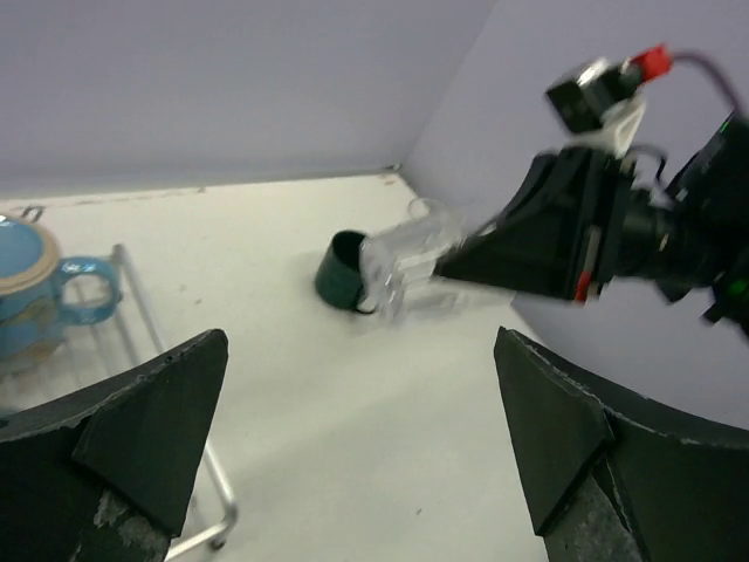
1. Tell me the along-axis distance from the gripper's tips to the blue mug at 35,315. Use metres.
0.139
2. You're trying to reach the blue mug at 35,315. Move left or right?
left
